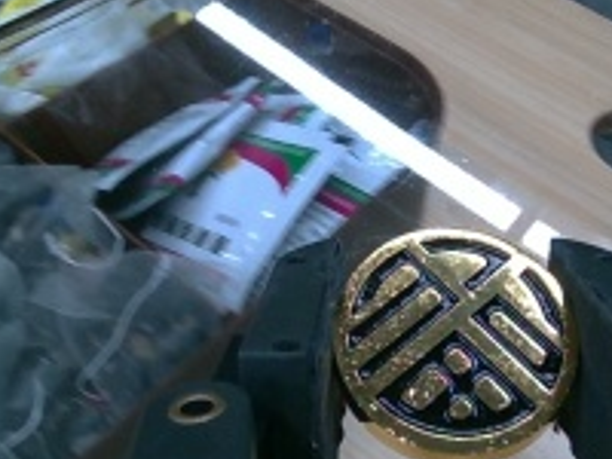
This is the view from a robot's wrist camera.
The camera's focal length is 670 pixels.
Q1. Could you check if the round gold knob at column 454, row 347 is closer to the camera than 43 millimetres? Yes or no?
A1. no

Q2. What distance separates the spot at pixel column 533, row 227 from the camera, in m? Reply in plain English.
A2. The depth of the spot at pixel column 533, row 227 is 0.291 metres.

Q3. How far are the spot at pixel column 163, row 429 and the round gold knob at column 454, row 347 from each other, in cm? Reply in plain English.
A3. The distance of the spot at pixel column 163, row 429 from the round gold knob at column 454, row 347 is about 3.7 centimetres.

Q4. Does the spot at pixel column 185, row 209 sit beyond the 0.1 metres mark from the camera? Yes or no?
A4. yes

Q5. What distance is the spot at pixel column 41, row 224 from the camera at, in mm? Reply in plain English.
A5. From the lens, the spot at pixel column 41, row 224 is about 226 millimetres away.

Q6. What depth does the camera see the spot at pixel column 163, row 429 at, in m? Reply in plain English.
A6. The distance from the camera to the spot at pixel column 163, row 429 is 0.065 metres.

